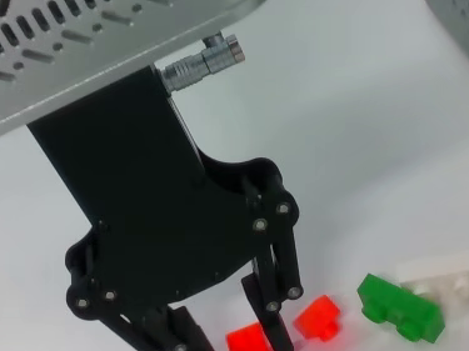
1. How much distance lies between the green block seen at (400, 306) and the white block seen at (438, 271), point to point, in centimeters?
Estimated: 2.1cm.
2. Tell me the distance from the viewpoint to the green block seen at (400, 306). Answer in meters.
I'd estimate 0.296m.
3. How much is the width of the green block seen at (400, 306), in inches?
I'd estimate 0.6in.
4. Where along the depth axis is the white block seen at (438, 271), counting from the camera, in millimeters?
I'd estimate 300mm.
